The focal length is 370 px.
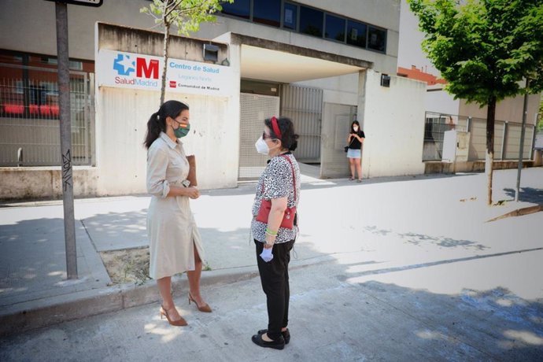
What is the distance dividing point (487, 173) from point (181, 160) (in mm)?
8675

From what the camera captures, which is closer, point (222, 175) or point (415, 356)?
point (415, 356)

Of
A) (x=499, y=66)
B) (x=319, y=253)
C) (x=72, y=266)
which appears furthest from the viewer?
(x=499, y=66)

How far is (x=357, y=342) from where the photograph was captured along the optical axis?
3.26 meters

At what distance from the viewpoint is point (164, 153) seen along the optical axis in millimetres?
3152

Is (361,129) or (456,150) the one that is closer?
(361,129)

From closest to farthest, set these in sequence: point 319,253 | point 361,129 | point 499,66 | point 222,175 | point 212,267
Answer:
point 212,267
point 319,253
point 499,66
point 222,175
point 361,129

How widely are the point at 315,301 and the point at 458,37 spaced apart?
7.24 meters

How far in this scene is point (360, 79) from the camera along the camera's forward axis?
12.7 m

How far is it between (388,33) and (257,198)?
66.6 feet

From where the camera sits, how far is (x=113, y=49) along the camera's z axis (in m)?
8.09

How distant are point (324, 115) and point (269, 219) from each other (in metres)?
9.90

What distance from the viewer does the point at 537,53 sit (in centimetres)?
777

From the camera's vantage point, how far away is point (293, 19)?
54.8 feet

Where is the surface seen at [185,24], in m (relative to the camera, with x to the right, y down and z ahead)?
(-1.42, -2.57, 6.16)

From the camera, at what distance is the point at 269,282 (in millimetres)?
3029

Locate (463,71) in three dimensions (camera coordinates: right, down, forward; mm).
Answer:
(4234, -2425, 8273)

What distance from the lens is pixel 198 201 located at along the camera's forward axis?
832 centimetres

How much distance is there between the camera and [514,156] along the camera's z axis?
68.6ft

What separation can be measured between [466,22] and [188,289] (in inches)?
324

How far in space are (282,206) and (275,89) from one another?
15.1m

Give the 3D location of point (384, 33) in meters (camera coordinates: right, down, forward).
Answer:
(6.16, -8.05, 20.44)

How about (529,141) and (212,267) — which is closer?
(212,267)
